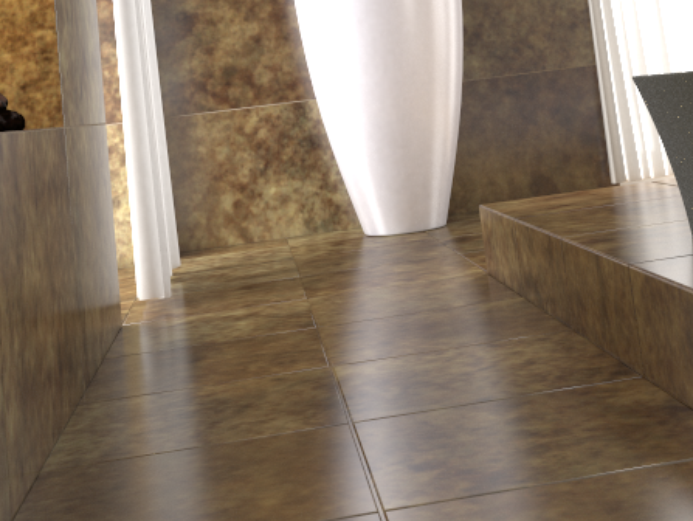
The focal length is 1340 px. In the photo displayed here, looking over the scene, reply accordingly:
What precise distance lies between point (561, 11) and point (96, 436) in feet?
7.93

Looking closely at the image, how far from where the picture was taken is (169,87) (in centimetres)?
371

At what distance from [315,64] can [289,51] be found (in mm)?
307

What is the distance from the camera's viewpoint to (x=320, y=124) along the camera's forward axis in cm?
375

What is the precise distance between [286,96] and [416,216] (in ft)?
1.80

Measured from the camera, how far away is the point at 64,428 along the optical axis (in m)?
1.77

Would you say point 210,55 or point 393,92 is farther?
point 210,55

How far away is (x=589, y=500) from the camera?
3.96 feet

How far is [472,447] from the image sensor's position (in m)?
1.42

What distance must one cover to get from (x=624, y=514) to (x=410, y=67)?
228 centimetres

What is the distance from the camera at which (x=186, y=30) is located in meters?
3.69

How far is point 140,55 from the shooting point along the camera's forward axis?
2654 millimetres

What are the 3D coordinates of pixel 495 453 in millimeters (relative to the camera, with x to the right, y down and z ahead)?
(143, 175, 1387)

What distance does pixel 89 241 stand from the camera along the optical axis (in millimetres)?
2146

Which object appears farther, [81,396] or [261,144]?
[261,144]

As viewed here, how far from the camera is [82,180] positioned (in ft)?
6.95

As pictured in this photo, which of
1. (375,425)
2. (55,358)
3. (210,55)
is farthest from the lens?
(210,55)

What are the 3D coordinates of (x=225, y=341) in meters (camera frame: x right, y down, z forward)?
(-0.19, 0.12, 2.23)

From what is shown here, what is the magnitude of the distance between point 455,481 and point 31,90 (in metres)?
0.92

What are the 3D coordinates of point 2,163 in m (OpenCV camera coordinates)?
(-0.36, -0.10, 1.43)

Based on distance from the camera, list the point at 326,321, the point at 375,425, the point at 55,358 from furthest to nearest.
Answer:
the point at 326,321 → the point at 55,358 → the point at 375,425

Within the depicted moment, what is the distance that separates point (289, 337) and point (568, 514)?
1.05 m

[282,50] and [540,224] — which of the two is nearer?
[540,224]
